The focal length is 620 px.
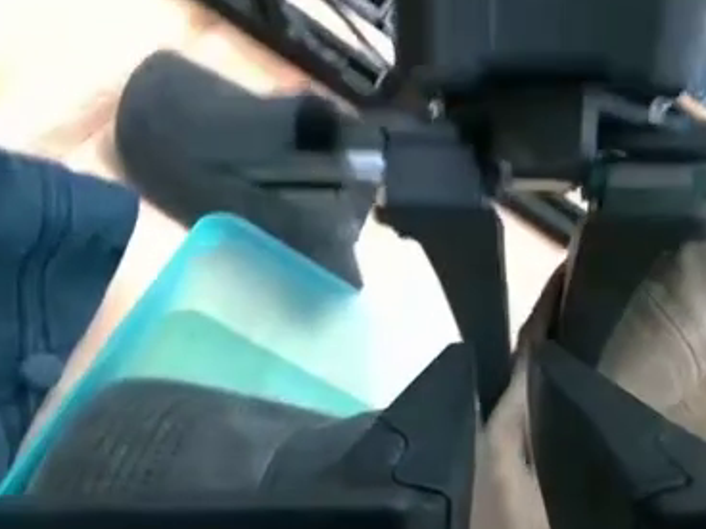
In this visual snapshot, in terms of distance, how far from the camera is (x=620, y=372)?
0.483ft

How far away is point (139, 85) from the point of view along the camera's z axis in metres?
0.403

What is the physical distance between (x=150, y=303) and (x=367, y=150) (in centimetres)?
16.9

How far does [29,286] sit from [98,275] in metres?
0.030

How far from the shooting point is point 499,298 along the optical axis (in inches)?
5.85

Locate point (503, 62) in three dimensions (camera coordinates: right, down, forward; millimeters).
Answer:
(25, -33, 99)

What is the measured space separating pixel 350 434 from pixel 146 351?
124 mm

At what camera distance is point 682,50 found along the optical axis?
0.296 feet

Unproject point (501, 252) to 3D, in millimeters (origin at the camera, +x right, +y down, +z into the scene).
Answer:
(36, -3, 144)

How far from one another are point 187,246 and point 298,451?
0.110 metres

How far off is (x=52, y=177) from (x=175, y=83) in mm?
138

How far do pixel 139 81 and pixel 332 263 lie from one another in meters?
0.166

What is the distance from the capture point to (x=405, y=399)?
80mm

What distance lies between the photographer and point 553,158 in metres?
0.131

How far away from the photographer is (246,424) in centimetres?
27.1

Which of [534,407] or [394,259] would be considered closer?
[534,407]

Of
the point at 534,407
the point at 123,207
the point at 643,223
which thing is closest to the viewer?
the point at 534,407

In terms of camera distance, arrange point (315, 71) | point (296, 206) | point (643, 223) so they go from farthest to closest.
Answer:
point (315, 71)
point (296, 206)
point (643, 223)

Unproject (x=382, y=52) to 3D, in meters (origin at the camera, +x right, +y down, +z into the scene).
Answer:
(0.033, -0.224, 0.656)

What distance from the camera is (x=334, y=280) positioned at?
340 mm

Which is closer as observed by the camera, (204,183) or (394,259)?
(204,183)

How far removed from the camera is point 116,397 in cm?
26.1
